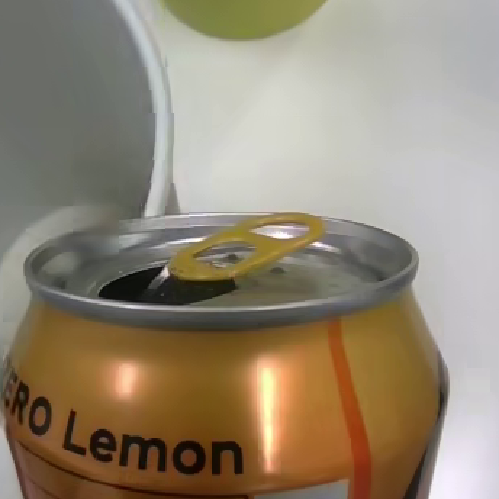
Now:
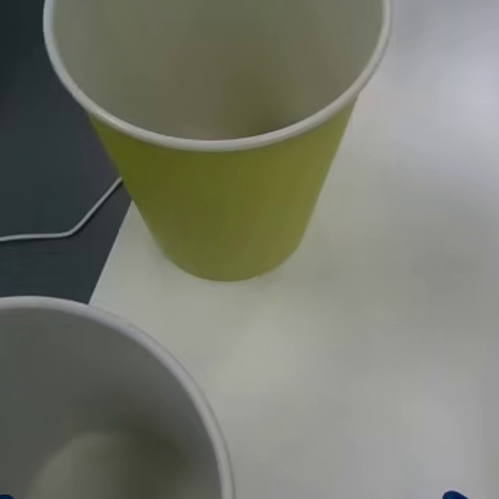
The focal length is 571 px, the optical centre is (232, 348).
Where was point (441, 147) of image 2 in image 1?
out of view
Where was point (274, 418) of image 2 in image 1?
[282, 197]
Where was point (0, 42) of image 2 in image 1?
out of view
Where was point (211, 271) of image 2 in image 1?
[217, 19]
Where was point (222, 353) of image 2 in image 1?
[227, 122]
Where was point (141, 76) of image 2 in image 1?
out of view
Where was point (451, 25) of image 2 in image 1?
out of view
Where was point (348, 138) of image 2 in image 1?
out of view
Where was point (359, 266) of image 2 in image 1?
[400, 25]
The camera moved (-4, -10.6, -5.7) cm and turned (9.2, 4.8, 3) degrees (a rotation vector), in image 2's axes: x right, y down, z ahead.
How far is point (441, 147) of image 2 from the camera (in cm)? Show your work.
In image 1: out of view, so can't triangulate
Depth by eye ≈ 58.5 cm
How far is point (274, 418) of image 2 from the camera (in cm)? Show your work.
In image 1: (282, 197)
Lens distortion: small
Without the rotation = (282, 197) rotated by (-9.2, -4.8, -3) degrees = (228, 291)
Disparity in y = 291 − 418 = -127 px
Pixels from centre = 291 − 348 = -57 px
Depth = (focal length × move down − pixels from centre × move ahead) / disparity = (571 × (-10.6) − (-57) × (-5.7)) / (-127) = (-6052.6 − 324.9) / (-127) = -6377.5 / (-127) = 50.2 cm
